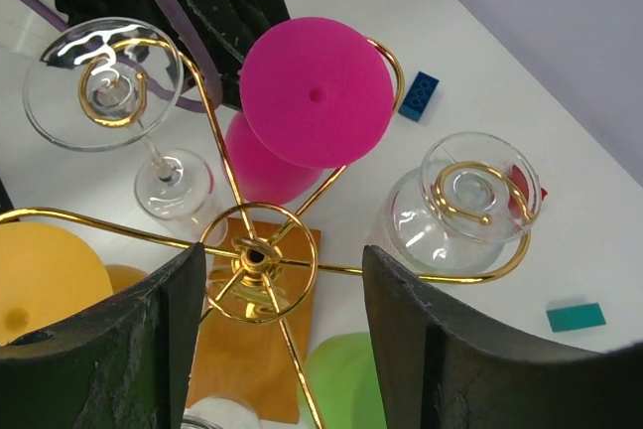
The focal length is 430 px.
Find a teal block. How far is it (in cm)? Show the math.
Position in the image: (579, 317)
Edges: (550, 321), (602, 313)
Size in the image = √((602 − 550)² + (321 − 313)²) = 53 px
True size ≈ 5.6 cm
Depth = focal length × true size / size in the image = 430 × 5.6 / 53 = 45.4 cm
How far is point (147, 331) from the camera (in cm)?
8.6
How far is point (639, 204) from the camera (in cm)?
55.9
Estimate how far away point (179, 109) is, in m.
0.586
